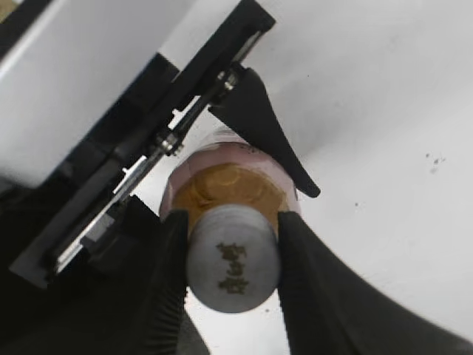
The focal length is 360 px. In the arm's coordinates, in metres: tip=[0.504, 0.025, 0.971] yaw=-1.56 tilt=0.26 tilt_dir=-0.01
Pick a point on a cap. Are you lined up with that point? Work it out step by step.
Cap: pixel (233, 259)
Going straight down, the gripper lands at: (234, 239)
Gap right in the image: about -0.001 m
Gap up in the image: about 0.002 m
Image right, in the arm's axes = (cos(yaw), sin(yaw)) = (cos(-1.56), sin(-1.56)) = (0.011, -1.000)
Image up, in the arm's axes = (-sin(yaw), cos(yaw)) = (1.000, 0.011)
Move = gap right * image right + gap up * image up = -0.001 * (0.011, -1.000) + 0.002 * (1.000, 0.011) = (0.002, 0.001) m
New position = tip + move = (0.504, 0.025) + (0.002, 0.001) = (0.506, 0.026) m
Distance to move = sqrt(0.002^2 + 0.001^2) = 0.002 m
Lined up (within 0.02 m)? 0.002 < 0.02, so yes
